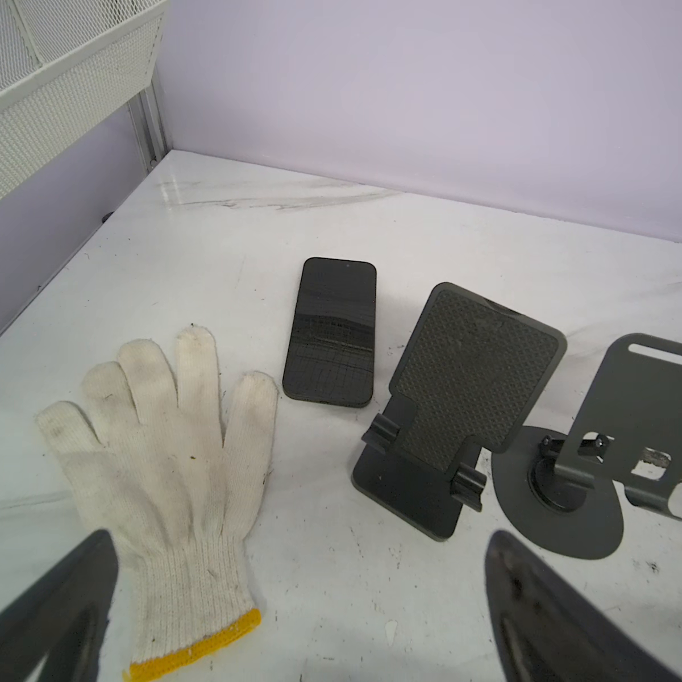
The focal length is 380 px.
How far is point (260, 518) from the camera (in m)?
0.248
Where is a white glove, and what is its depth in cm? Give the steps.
Location: (170, 472)
Edge pixels: (135, 340), (237, 639)
Span in pixels = sqrt((237 - 135)**2 + (639 - 340)**2) = 316 px
True span ~ 21.7 cm
Depth = focal length * true span / span in pixels = 380 * 21.7 / 316 = 26.1 cm
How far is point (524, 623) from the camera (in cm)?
8.0
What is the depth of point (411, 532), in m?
0.245
